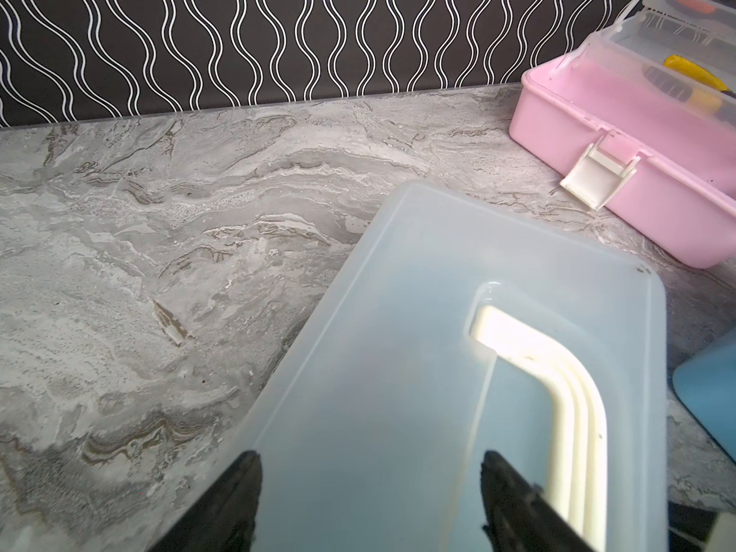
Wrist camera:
Need depth of pixel [190, 53] from the camera. Answer in inches. A rough figure will do. Digits only.
15
I'm wondering how far pixel [154, 196] is from pixel [514, 479]. Answer in inches. A rough figure will do. Digits only.
14
How far does pixel [269, 112] lie from the point of view of this shot (inches)? A rough figure will do. Digits only.
15
What's the z-distance of pixel [567, 161] from the camera (inches)? A rough figure will do. Digits only.
13
